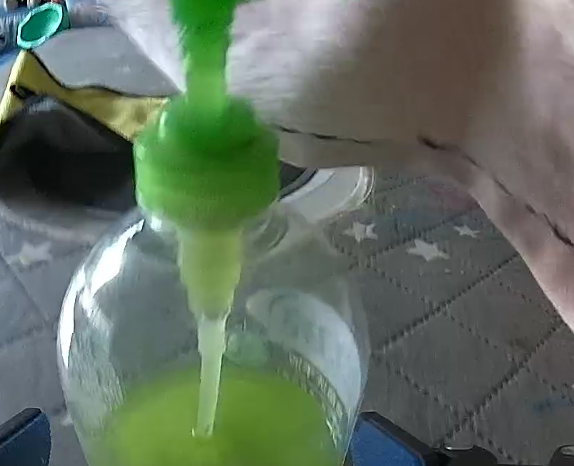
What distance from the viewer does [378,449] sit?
0.377ft

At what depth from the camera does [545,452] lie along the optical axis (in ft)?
0.636

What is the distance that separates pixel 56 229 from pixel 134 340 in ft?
0.805

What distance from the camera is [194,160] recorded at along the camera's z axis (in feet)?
0.290

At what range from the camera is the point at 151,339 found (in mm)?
97

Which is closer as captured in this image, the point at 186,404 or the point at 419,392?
the point at 186,404

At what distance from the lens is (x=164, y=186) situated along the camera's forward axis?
89mm

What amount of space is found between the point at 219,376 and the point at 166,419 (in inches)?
0.53

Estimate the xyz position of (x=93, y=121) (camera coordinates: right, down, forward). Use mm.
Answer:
(-147, -89, 387)

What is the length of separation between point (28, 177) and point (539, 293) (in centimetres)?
36.4

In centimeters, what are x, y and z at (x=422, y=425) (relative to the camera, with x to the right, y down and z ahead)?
(5.7, 7.6, 20.2)

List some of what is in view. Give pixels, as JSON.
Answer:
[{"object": "pale pink towel", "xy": [522, 35]}, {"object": "clear soap bottle", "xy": [211, 371]}]

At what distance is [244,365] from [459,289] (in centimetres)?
21.7

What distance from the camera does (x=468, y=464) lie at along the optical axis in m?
0.089

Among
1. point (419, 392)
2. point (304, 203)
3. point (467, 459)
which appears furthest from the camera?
point (304, 203)

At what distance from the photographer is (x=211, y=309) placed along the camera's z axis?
0.317ft

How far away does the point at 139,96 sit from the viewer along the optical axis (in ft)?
1.745
